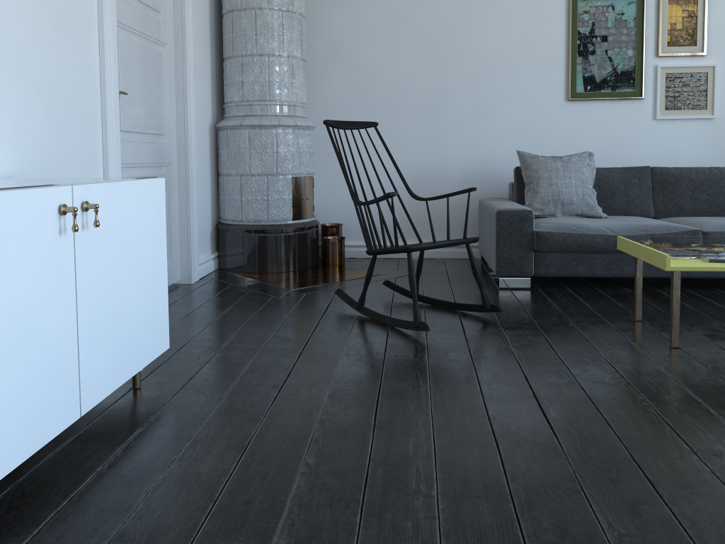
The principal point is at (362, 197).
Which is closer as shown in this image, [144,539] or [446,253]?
[144,539]

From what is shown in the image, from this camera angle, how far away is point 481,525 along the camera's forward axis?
1.35 metres

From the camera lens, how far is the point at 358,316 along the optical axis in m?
3.12

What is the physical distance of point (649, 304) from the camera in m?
3.31

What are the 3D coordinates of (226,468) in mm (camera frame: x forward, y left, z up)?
(1608, 352, -698)

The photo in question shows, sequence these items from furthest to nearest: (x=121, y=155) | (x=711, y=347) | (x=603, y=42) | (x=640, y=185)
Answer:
1. (x=603, y=42)
2. (x=640, y=185)
3. (x=121, y=155)
4. (x=711, y=347)

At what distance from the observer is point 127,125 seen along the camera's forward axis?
10.7ft

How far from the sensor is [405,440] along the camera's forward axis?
1762 millimetres

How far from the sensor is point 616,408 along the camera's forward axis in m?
1.97

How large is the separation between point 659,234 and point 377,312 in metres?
1.74

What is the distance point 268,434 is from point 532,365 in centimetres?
108

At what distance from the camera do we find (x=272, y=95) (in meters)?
4.33

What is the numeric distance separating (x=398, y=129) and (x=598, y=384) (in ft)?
9.84

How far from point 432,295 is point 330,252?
1202 mm

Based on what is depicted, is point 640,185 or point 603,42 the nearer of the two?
point 640,185

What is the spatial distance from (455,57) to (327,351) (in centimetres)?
295

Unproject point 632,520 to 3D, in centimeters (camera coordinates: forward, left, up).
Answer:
(137, -59, -71)

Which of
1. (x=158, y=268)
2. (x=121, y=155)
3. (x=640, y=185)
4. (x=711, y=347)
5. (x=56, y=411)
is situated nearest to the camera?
(x=56, y=411)

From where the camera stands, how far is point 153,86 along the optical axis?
3.58 m

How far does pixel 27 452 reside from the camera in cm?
141

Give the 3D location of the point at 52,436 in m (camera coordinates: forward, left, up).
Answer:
(1.51, 0.75, -0.58)

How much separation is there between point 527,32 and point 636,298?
2468mm

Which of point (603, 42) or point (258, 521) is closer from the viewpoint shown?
point (258, 521)
